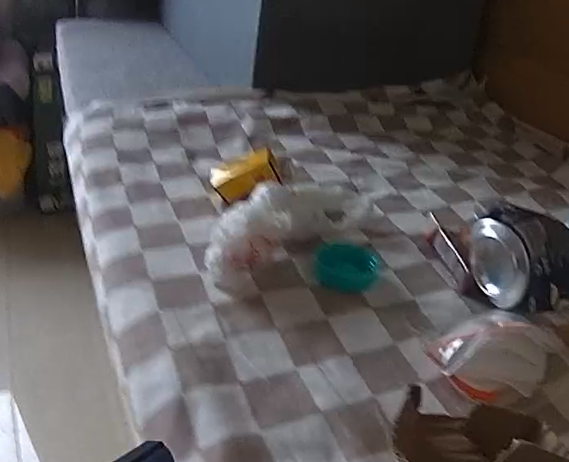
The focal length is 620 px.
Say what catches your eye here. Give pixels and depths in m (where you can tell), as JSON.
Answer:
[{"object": "white bag", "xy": [256, 235], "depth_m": 0.443}, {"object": "teal lid", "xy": [347, 266], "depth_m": 0.482}, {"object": "yellow box", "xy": [244, 177], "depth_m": 0.510}, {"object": "clear plastic bag", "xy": [496, 355]}, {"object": "crushed can", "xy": [524, 260], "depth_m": 0.404}, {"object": "checkered blanket", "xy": [298, 379], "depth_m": 0.367}]

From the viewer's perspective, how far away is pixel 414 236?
0.54 m

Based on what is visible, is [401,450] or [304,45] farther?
[304,45]

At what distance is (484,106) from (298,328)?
61.5 centimetres

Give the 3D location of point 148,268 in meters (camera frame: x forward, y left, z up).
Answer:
(0.458, 0.104, -0.027)

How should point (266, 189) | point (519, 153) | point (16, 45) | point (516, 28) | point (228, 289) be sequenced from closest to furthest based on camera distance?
point (228, 289)
point (266, 189)
point (519, 153)
point (516, 28)
point (16, 45)

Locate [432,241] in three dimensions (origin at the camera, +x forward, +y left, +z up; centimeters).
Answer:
(51.5, -12.6, -0.8)

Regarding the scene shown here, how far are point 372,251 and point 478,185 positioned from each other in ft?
0.69

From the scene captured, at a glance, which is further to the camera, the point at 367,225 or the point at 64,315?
the point at 64,315

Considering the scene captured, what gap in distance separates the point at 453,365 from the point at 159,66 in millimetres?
813

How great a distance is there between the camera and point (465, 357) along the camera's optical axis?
13.42 inches

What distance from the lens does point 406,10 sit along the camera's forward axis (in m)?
0.81

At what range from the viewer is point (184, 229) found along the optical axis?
0.51 m

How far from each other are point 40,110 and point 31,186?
8.58 inches

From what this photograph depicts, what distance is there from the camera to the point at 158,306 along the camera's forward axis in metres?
0.42

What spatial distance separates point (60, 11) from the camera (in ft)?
5.55

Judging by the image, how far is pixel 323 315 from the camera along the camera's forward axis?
428mm

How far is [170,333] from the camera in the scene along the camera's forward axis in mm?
391
